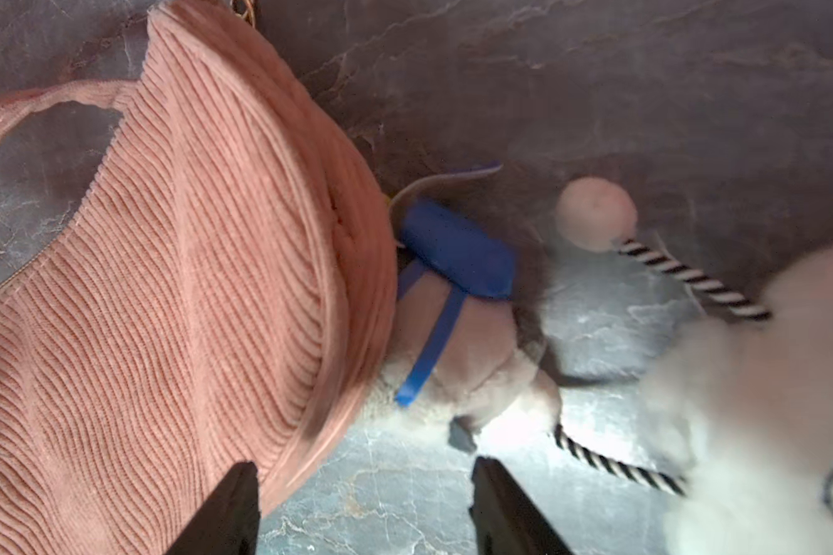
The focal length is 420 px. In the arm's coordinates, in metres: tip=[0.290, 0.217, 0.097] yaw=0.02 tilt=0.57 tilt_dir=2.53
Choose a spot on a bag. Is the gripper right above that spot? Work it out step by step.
Bag: pixel (177, 349)
Spot straight below the gripper: (420, 407)
Gap right in the image ≈ -0.091 m
Gap up in the image ≈ 0.006 m
Image right, in the arm's axes = (cos(yaw), sin(yaw)) = (cos(0.02), sin(0.02)) = (1.000, 0.020)
Image up, in the arm's axes = (-sin(yaw), cos(yaw)) = (-0.020, 1.000)
Move = gap right × image right + gap up × image up = -0.091 × (1.000, 0.020) + 0.006 × (-0.020, 1.000) = (-0.091, 0.004) m
Goal = tip + move = (0.290, 0.217) + (-0.091, 0.004) = (0.199, 0.221) m
Length of the move = √((-0.091)² + 0.004²) = 0.091 m
Lined up (within 0.02 m)? 0.091 ≥ 0.02, so no
